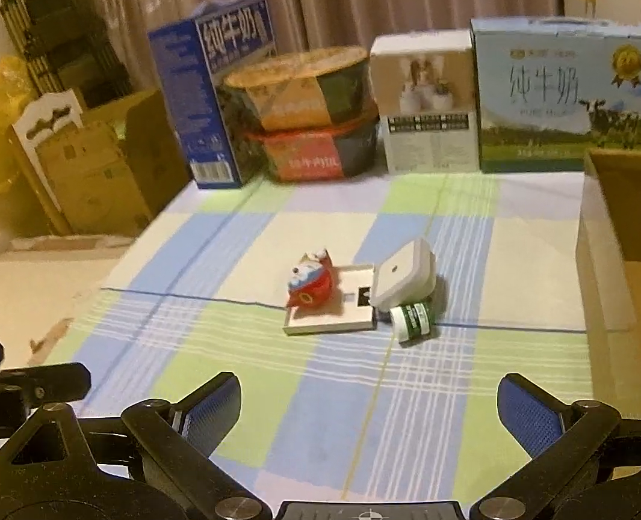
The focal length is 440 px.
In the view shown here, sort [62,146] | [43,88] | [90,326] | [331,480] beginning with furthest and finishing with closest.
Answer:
[43,88]
[62,146]
[90,326]
[331,480]

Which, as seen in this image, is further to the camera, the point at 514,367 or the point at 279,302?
the point at 279,302

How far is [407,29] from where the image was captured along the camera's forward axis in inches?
54.46

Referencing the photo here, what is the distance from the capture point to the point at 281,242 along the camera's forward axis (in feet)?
1.842

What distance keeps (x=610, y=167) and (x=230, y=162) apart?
525 millimetres

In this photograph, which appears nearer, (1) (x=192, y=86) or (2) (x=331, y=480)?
(2) (x=331, y=480)

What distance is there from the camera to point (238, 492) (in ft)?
0.202

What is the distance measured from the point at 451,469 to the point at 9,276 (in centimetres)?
156.7

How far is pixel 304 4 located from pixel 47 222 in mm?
1184

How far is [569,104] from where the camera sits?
0.486 m

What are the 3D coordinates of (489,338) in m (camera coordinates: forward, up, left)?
(0.374, -0.069, -0.148)

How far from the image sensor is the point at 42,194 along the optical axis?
131.9 centimetres

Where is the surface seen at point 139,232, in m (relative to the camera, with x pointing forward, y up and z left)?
(1.332, 0.086, 0.567)

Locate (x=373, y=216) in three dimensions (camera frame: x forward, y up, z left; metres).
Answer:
(0.560, 0.054, -0.066)

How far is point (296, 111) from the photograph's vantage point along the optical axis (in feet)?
1.906

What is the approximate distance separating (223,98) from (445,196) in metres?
0.349

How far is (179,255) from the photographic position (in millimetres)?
590

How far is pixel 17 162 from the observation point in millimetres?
1305

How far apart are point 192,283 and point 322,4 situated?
1211 millimetres

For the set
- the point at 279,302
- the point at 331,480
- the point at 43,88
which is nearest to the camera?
the point at 331,480

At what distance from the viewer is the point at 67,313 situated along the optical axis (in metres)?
1.038

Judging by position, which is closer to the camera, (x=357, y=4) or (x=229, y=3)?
(x=229, y=3)

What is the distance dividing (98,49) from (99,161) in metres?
0.921
